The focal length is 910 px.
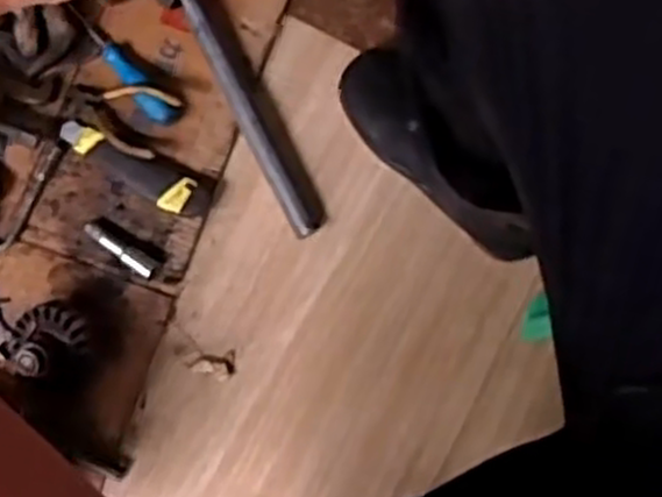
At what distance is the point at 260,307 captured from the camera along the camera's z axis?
2.790ft

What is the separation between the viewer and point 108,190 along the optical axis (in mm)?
860

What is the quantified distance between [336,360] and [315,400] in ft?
0.14

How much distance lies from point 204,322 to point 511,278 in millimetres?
288

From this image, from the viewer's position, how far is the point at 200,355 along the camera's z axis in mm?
832

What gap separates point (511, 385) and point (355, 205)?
0.723ft

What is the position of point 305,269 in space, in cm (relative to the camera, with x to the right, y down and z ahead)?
(-2.4, 2.0, 86.0)

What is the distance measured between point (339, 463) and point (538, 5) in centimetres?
47.5

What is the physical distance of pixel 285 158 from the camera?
87.6cm

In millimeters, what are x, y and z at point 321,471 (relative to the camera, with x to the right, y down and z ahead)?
(-8, 199, 811)

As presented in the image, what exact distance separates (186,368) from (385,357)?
0.605ft

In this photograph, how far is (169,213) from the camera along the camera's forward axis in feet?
2.77

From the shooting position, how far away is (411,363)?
85.0 cm

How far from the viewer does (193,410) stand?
2.694ft

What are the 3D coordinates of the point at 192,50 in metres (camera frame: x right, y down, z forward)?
(-0.137, -0.196, 0.891)

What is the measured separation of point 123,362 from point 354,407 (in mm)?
214

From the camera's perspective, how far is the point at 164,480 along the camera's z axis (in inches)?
31.76

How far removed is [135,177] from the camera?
84.9 cm
